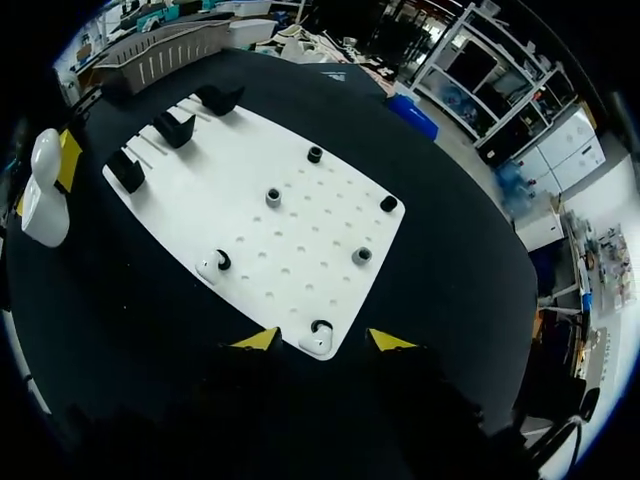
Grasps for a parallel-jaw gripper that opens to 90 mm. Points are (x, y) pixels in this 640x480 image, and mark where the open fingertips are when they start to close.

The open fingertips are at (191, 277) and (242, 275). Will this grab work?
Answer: Yes

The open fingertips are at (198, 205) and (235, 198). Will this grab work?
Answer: No

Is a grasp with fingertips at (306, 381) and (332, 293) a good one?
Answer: Yes

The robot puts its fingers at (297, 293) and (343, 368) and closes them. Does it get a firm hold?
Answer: Yes

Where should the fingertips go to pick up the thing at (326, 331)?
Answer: [[299, 314], [322, 362]]

